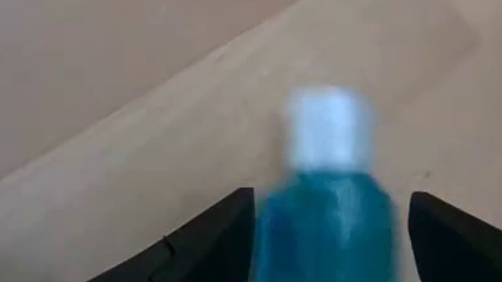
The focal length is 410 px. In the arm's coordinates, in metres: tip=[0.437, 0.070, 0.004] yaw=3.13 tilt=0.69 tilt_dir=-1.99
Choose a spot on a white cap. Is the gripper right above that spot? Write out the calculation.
White cap: pixel (328, 132)
Spot straight below the gripper: (330, 207)
Offset right in the picture: about -0.001 m
Offset up in the picture: about 0.020 m
Picture right, in the arm's axes = (cos(yaw), sin(yaw)) = (cos(3.13), sin(3.13)) = (-1.000, 0.012)
Picture up, in the arm's axes = (-sin(yaw), cos(yaw)) = (-0.012, -1.000)
Move = offset right * picture right + offset up * picture up = -0.001 * (-1.000, 0.012) + 0.020 * (-0.012, -1.000) = (0.001, -0.020) m
New position = tip + move = (0.437, 0.070) + (0.001, -0.020) = (0.438, 0.050) m
Distance to move = sqrt(0.001^2 + (-0.020)^2) = 0.02002 m
Lined up (within 0.02 m)? 0.02002 >= 0.02, so no
